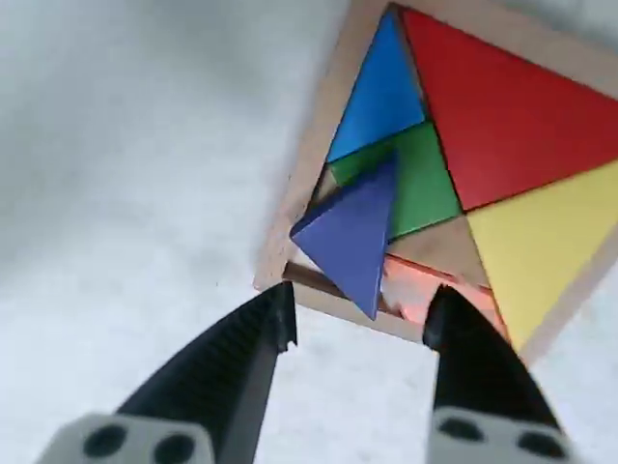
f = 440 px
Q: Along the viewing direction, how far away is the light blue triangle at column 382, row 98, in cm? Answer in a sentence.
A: The range from the camera to the light blue triangle at column 382, row 98 is 15.2 cm.
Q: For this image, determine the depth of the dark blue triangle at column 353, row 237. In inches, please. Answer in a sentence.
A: The range from the camera to the dark blue triangle at column 353, row 237 is 6.6 in.
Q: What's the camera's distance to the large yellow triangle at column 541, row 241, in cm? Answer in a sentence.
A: Looking through the camera, the large yellow triangle at column 541, row 241 is about 17.6 cm away.
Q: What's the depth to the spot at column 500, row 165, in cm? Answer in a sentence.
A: The camera sees the spot at column 500, row 165 at a depth of 16.4 cm.
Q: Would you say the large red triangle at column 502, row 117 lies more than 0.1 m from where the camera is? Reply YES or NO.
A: YES
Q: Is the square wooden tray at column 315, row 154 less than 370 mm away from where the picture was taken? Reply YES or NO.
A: YES
